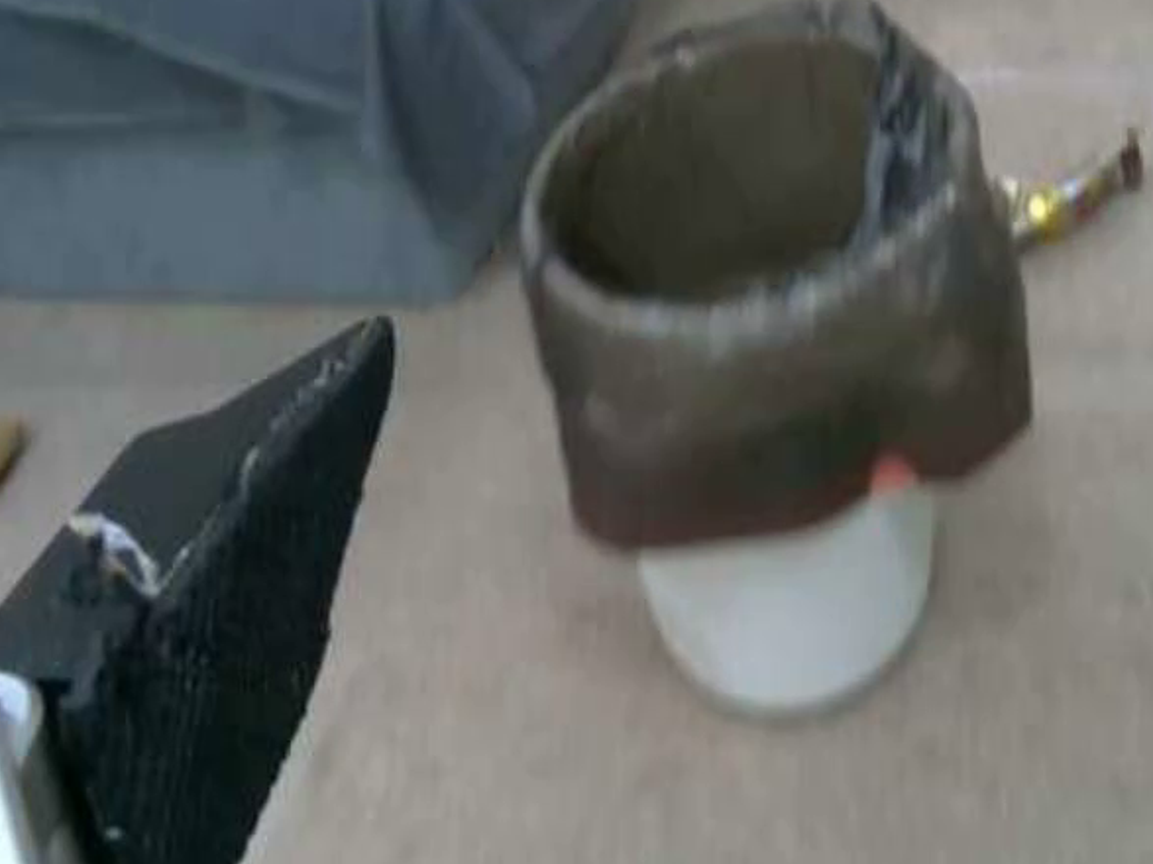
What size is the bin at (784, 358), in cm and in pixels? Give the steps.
True size ≈ 25.1 cm
Opposite edges: (556, 408), (1021, 308)
Size in pixels = √((1021 − 556)² + (408 − 308)²) = 476 px
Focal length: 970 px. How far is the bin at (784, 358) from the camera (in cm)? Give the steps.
Distance = focal length × true size ÷ size in pixels = 970 × 25.1 ÷ 476 = 51.1 cm
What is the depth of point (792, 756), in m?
0.600
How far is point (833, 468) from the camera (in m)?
0.510
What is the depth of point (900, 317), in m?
0.473
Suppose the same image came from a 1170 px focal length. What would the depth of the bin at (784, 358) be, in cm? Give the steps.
Distance = focal length × true size ÷ size in pixels = 1170 × 25.1 ÷ 476 = 61.7 cm
